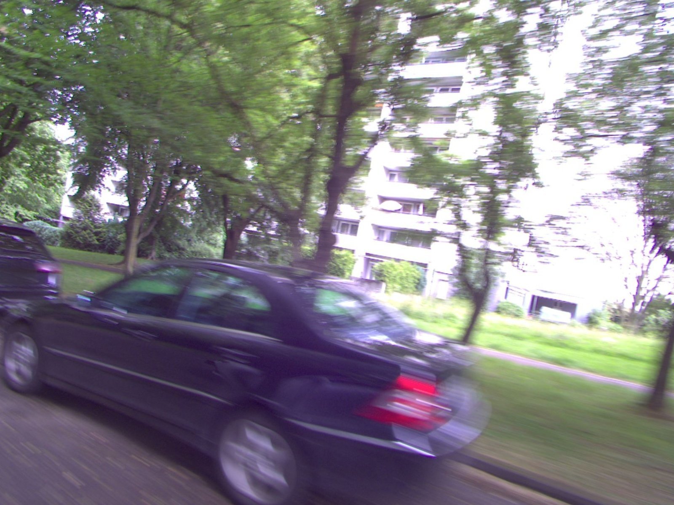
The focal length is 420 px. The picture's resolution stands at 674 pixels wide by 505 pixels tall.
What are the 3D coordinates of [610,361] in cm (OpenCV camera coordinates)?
(745, 285, 1089)

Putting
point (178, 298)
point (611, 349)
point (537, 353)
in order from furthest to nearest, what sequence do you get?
point (611, 349) → point (537, 353) → point (178, 298)

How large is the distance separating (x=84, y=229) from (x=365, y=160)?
37.7 meters

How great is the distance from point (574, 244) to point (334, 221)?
429 cm

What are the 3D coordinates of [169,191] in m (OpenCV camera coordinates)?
(-11.21, -3.97, 28.78)

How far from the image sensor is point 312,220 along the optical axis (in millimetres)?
11075

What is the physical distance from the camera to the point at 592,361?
10.6 m

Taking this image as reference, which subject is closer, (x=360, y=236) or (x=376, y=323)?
(x=376, y=323)

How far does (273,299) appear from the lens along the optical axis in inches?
106

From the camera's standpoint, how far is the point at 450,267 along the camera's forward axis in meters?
34.1

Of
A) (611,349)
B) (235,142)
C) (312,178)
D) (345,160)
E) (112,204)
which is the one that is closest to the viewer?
(345,160)

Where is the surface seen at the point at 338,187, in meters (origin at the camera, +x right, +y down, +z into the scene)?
(0.03, -0.84, 5.62)

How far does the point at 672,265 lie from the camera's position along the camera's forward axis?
238 inches

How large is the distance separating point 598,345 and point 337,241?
434 inches

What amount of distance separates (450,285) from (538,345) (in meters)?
16.2

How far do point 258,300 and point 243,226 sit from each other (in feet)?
53.5

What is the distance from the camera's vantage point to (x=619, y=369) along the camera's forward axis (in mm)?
10118

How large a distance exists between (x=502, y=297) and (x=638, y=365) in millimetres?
21470

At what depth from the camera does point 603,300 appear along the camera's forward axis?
128 ft

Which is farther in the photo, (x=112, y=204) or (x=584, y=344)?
(x=112, y=204)

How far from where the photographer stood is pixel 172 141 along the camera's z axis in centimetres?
720

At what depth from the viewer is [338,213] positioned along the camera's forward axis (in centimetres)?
566

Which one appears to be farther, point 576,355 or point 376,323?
point 576,355
